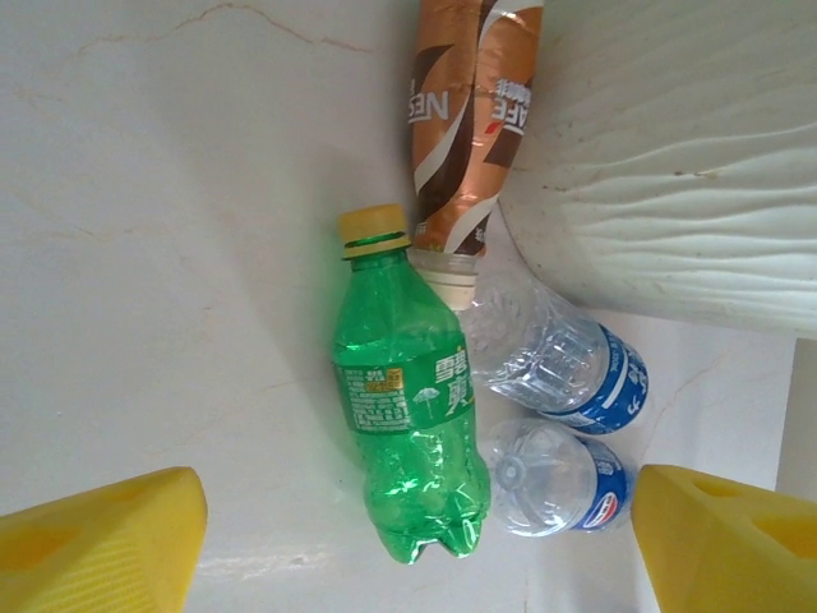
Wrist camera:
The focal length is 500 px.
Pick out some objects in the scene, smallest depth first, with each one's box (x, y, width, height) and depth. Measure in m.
- green plastic bottle: [333, 204, 157, 359]; 0.208 m
- white textured pot: [500, 0, 317, 337]; 0.210 m
- clear plastic bottle: [458, 272, 190, 162]; 0.251 m
- clear plastic bottle: [484, 419, 150, 117]; 0.267 m

